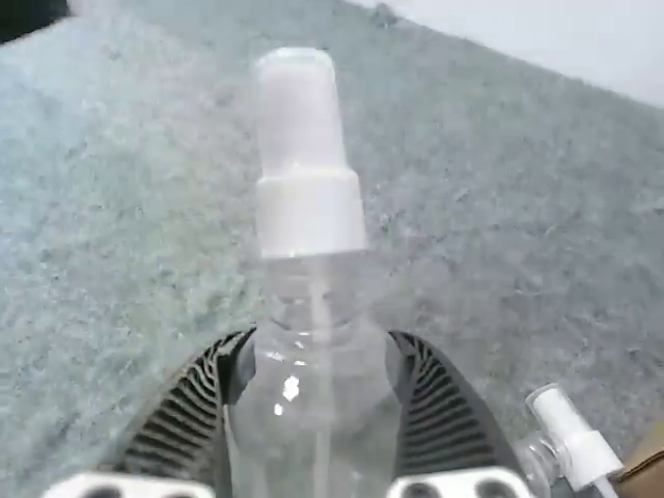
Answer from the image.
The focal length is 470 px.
<question>how far away is the spot at pixel (170, 461) from the camera in this shot
Answer in centimeters. Tell me briefly.</question>
<answer>The z-distance from the camera to the spot at pixel (170, 461) is 8.1 cm.</answer>
<question>how far away is the spot at pixel (157, 414) from the camera in this shot
Answer in centimeters. Tell me briefly.</question>
<answer>The z-distance from the camera to the spot at pixel (157, 414) is 9.0 cm.</answer>
<question>how far away is the spot at pixel (584, 36) from the camera in this shot
Answer in centimeters. Tell me briefly.</question>
<answer>The z-distance from the camera to the spot at pixel (584, 36) is 43.3 cm.</answer>
<question>how far away is the spot at pixel (424, 472) from the camera in this shot
Answer in centimeters. Tell me briefly.</question>
<answer>The z-distance from the camera to the spot at pixel (424, 472) is 8.0 cm.</answer>
<question>how far away is the spot at pixel (139, 424) from the camera in this shot
Answer in centimeters. Tell me briefly.</question>
<answer>The z-distance from the camera to the spot at pixel (139, 424) is 8.7 cm.</answer>
<question>how far away is the spot at pixel (546, 104) from the camera in this shot
Answer in centimeters. Tell me briefly.</question>
<answer>The z-distance from the camera to the spot at pixel (546, 104) is 41.9 cm.</answer>
<question>Find the depth of the spot at pixel (418, 461). Answer in centimeters. Tell me briefly.</question>
<answer>The camera is separated from the spot at pixel (418, 461) by 8.2 cm.</answer>
<question>Using depth, how far is the spot at pixel (170, 461) from the spot at pixel (424, 472) (centimeters)? Tell me briefly.</question>
<answer>The distance from the spot at pixel (170, 461) to the spot at pixel (424, 472) is 4.4 cm.</answer>
